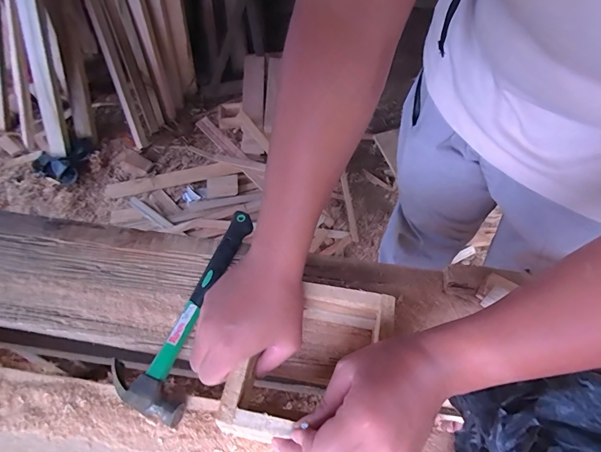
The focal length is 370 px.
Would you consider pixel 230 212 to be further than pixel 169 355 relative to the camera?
Yes

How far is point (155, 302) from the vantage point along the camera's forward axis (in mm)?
463

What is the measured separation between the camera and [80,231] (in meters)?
0.521

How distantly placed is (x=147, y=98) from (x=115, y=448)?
1.468 metres

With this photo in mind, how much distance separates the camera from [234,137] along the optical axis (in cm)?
155.7

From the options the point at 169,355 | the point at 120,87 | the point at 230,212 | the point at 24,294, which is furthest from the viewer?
the point at 120,87

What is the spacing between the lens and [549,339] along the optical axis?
275 millimetres

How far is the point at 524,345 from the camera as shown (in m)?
0.282

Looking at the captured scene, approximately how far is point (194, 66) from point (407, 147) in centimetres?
132.4

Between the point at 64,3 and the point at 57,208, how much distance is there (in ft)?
2.412

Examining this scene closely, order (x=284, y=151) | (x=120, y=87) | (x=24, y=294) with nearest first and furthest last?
(x=284, y=151) < (x=24, y=294) < (x=120, y=87)

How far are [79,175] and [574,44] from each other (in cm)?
155.6

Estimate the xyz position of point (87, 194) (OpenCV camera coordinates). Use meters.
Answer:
(-0.796, -0.117, 1.378)

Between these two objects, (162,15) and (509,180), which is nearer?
(509,180)

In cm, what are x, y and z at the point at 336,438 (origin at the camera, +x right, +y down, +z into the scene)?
(2.6, 15.7, 27.4)

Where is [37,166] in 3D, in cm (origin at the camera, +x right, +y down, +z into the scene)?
(-101.3, -22.8, 142.2)

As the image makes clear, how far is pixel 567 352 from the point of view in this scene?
0.273m

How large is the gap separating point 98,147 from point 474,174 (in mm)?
1430

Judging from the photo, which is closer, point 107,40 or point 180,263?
point 180,263

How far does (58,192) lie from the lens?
136.6 centimetres

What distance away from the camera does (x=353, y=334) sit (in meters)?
0.438

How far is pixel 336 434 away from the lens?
0.275m

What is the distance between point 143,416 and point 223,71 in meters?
1.574
